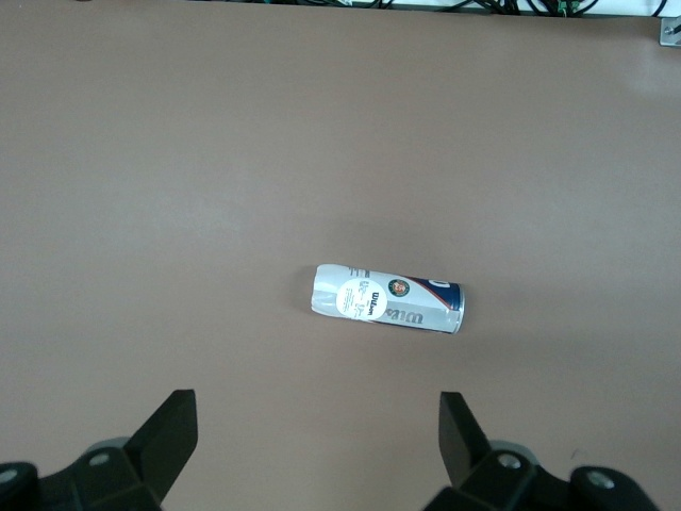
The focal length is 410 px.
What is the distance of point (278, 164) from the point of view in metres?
0.637

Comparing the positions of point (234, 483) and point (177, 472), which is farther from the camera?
point (234, 483)

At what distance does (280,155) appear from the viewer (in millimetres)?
636

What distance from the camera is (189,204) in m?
0.638

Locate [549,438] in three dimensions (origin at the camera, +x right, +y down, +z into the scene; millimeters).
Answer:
(329, 285, 655)

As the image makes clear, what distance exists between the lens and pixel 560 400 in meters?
0.653

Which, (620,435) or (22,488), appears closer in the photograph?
(22,488)

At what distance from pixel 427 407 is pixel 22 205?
707 mm

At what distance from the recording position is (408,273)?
2.117 feet

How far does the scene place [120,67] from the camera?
0.629m

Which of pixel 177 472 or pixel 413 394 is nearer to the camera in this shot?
pixel 177 472

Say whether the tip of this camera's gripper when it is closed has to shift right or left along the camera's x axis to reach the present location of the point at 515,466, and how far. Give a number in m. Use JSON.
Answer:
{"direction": "right", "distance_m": 0.053}

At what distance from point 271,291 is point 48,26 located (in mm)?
530

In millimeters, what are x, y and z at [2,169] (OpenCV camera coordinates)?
(-529, -140, 634)

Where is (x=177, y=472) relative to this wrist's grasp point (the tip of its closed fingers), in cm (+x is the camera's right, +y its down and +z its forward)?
(-4.5, 0.8, -3.0)

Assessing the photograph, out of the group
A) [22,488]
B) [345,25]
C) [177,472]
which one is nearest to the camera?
[22,488]

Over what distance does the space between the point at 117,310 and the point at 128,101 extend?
1.064 feet

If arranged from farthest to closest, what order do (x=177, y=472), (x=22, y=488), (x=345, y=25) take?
(x=345, y=25) > (x=177, y=472) > (x=22, y=488)

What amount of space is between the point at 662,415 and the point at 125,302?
873 millimetres

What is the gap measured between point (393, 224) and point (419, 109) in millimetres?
182

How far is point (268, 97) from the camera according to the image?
63.3 cm

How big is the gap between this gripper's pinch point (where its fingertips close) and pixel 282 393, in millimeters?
516

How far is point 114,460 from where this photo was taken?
105 millimetres

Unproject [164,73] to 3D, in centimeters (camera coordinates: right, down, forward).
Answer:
(-27.7, -28.7, 63.0)

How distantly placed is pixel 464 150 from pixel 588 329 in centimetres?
34.6

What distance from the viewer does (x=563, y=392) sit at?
0.653 metres

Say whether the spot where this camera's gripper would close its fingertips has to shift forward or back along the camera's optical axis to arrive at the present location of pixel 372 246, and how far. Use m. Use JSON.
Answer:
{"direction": "forward", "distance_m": 0.479}
